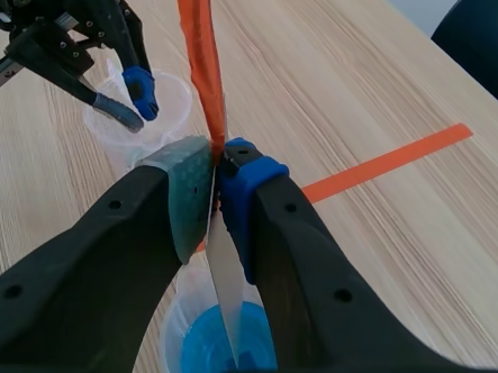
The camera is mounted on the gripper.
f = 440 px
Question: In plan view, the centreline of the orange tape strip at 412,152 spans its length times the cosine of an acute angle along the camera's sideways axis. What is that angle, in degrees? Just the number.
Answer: 24

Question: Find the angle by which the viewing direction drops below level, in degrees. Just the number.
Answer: 59

